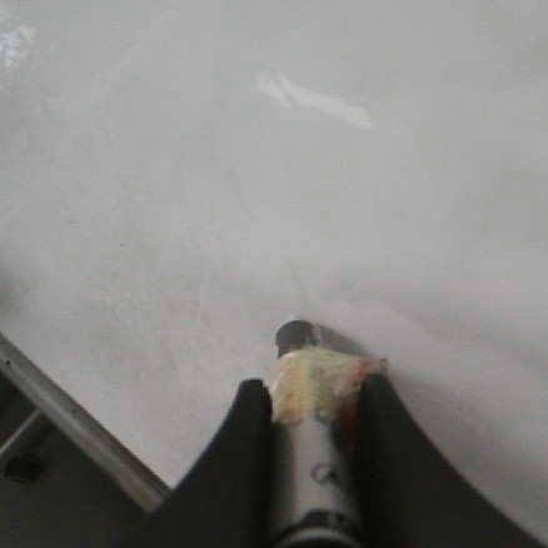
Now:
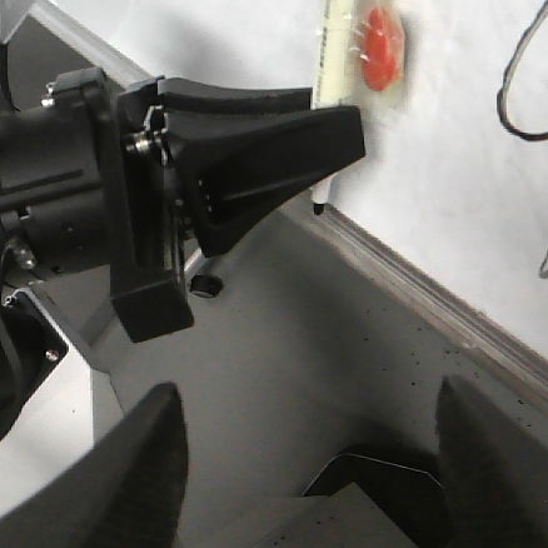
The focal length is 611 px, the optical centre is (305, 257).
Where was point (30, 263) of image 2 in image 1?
moved
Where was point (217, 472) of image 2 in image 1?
out of view
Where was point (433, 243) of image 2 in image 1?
hidden
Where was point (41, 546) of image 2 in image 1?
on the gripper
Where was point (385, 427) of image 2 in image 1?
out of view
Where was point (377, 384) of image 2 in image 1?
out of view
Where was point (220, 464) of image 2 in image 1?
out of view
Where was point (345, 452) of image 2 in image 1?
out of view
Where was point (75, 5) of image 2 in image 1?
out of view
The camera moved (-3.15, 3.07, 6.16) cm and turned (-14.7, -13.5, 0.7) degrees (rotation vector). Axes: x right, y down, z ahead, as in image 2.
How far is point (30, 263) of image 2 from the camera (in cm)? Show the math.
In image 1: it moved, so can't triangulate
Estimated depth ~ 20.8 cm
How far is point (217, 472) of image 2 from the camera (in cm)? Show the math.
In image 1: out of view, so can't triangulate
Estimated depth ~ 131.7 cm
